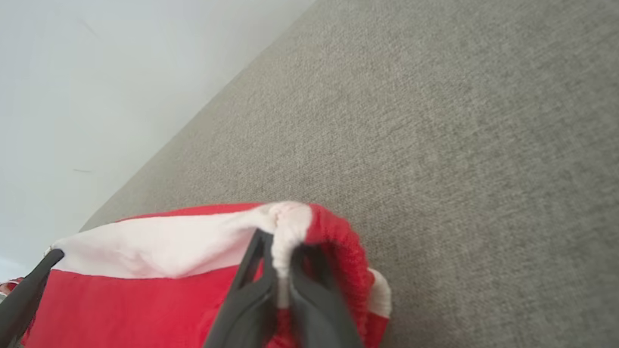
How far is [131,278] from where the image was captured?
20.8 cm

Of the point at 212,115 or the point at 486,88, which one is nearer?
the point at 486,88

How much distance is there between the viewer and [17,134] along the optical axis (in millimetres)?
579

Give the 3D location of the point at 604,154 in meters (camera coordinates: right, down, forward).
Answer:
(0.076, -0.005, 0.097)

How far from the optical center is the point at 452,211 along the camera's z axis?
0.118 meters

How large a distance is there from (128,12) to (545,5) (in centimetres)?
45.2

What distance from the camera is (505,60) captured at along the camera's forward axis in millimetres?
126

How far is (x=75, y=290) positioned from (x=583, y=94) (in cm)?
28.5

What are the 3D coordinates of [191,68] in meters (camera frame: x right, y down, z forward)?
(-0.163, -0.146, 0.514)

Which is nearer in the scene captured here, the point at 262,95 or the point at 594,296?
the point at 594,296

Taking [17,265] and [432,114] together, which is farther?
[17,265]

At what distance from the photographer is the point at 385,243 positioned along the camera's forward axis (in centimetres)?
12.9

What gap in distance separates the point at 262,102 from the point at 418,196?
0.135 meters

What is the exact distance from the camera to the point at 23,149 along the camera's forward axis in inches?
23.91

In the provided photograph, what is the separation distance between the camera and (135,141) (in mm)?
617

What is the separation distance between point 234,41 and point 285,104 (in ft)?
1.050

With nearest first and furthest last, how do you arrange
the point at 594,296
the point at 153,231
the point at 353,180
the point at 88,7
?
the point at 594,296 → the point at 353,180 → the point at 153,231 → the point at 88,7

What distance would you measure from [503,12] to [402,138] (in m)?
0.055

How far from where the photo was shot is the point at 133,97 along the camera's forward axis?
54.3cm

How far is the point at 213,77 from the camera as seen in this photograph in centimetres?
52.8

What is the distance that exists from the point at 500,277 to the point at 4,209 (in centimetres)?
92.8

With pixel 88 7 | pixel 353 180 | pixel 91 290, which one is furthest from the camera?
pixel 88 7

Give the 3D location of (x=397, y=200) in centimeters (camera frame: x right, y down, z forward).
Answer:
(3.1, 1.0, 13.2)
